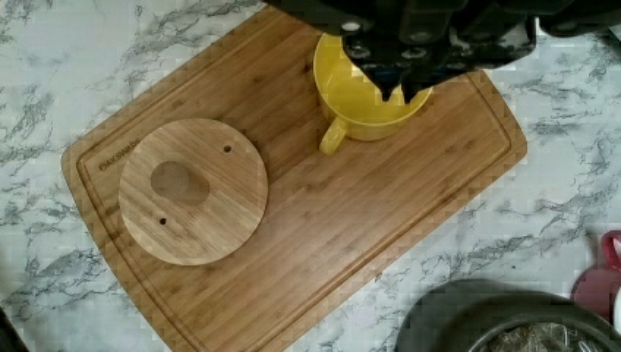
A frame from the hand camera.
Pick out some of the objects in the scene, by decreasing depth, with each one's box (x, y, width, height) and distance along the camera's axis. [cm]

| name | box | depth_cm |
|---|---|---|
| yellow mug | [313, 34, 119, 121] | 46.5 |
| wooden cutting board | [63, 9, 463, 343] | 44.9 |
| red mug | [571, 230, 50, 93] | 41.9 |
| round wooden lid | [119, 119, 149, 146] | 38.8 |
| dark gray pot | [395, 280, 226, 72] | 33.4 |

